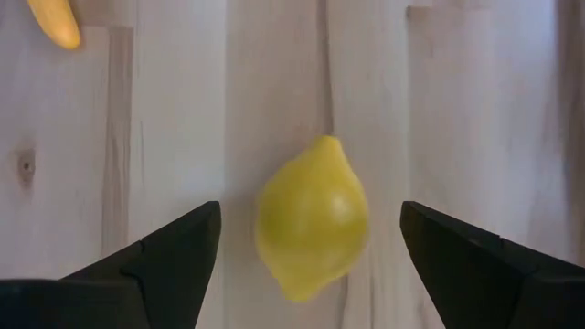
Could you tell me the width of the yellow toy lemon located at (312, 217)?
4.7 centimeters

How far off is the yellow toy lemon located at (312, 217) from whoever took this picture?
10.1 centimeters

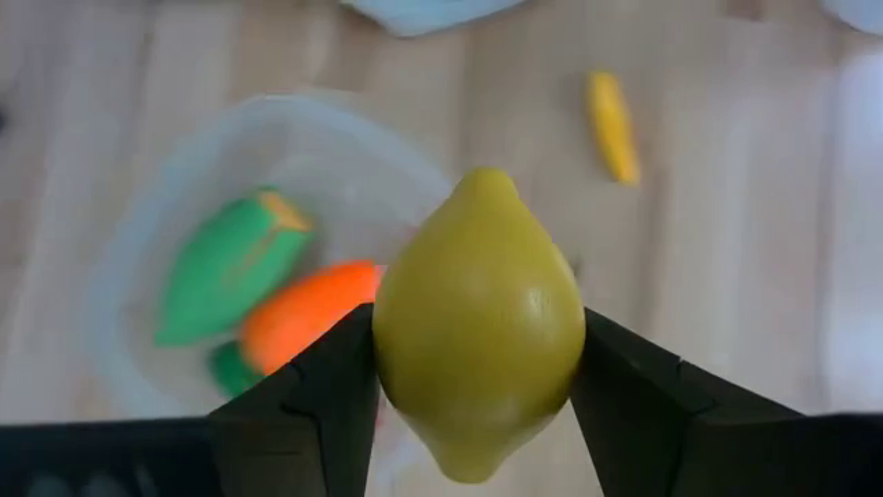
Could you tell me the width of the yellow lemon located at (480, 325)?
4.3 centimeters

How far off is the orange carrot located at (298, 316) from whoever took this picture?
21.0 centimeters

